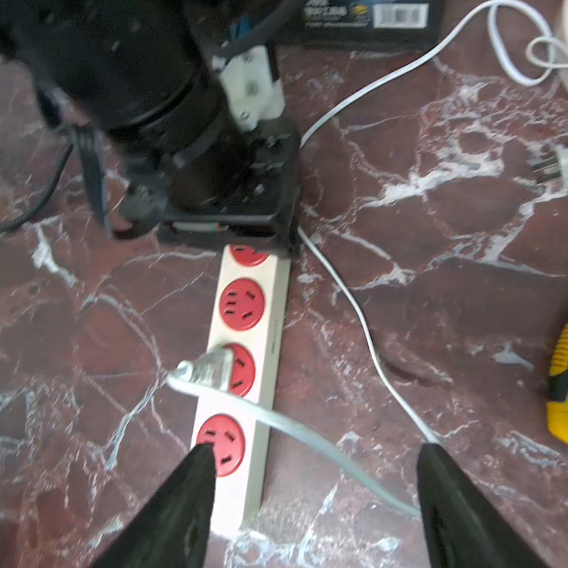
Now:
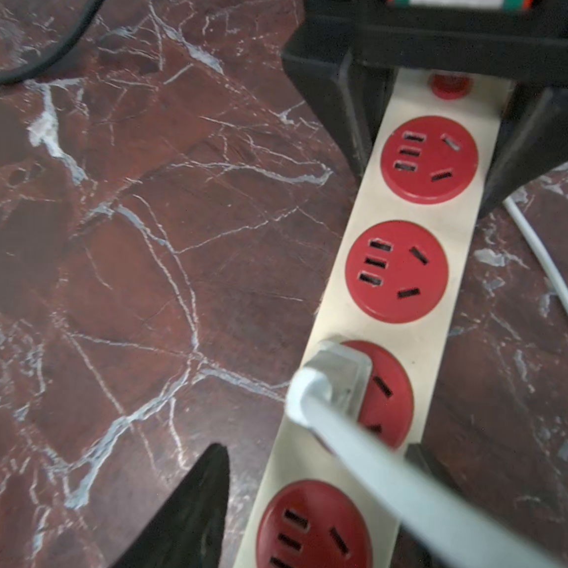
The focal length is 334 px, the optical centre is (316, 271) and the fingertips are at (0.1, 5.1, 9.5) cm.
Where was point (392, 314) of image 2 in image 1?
[242, 327]
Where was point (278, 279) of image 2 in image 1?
[198, 316]
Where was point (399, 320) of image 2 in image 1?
[245, 329]
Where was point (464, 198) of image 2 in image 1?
[268, 260]
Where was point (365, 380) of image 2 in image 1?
[230, 362]
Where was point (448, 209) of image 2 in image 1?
[262, 267]
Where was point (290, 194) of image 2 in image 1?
[197, 265]
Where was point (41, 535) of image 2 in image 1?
[95, 488]
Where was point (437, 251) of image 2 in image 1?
[258, 289]
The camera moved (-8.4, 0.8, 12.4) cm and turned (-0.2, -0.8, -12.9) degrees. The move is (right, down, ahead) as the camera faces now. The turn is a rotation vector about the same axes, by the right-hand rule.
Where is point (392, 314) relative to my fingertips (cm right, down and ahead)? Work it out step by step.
In image 1: (242, 327)
Lens distortion: small
With the camera's turn undone = (242, 327) rotated by (0.2, 0.8, 12.9) degrees = (236, 308)
Parallax in x = 236 − 392 = -156 px
Pixels from centre = 236 − 316 = -80 px
Depth = (focal length × move right − pixels from centre × move ahead) ÷ parallax = (334 × (-8.4) − (-80) × 12.4) ÷ (-156) = (-2805.6 − (-992)) ÷ (-156) = -1813.6 ÷ (-156) = 11.6 cm
Right of the camera = (x − centre x) × depth ÷ focal length = (392 − 316) × 11.6 ÷ 334 = 2.6 cm
Down from the camera = (y − centre y) × depth ÷ focal length = (314 − 271) × 11.6 ÷ 334 = 1.5 cm
Offset = (right, down, depth) − fingertips = (2.6, 1.5, 11.6) − (0.1, 5.1, 9.5) = (2.5, -3.6, 2.1) cm
Between the fingers? no
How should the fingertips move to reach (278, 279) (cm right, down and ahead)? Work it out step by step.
In image 1: (198, 316)
Lens distortion: small
With the camera's turn undone = (198, 316) rotated by (0.2, 0.8, 12.9) degrees = (196, 288)
Parallax in x = 196 − 278 = -82 px
Pixels from centre = 196 − 316 = -120 px
Depth = (focal length × move right − pixels from centre × move ahead) ÷ parallax = (334 × (-8.4) − (-120) × 12.4) ÷ (-82) = (-2805.6 − (-1488)) ÷ (-82) = -1317.6 ÷ (-82) = 16.1 cm
Right of the camera = (x − centre x) × depth ÷ focal length = (278 − 316) × 16.1 ÷ 334 = -1.8 cm
Down from the camera = (y − centre y) × depth ÷ focal length = (279 − 271) × 16.1 ÷ 334 = 0.4 cm
Offset = (right, down, depth) − fingertips = (-1.8, 0.4, 16.1) − (0.1, 5.1, 9.5) = (-1.9, -4.7, 6.6) cm
Between the fingers? no
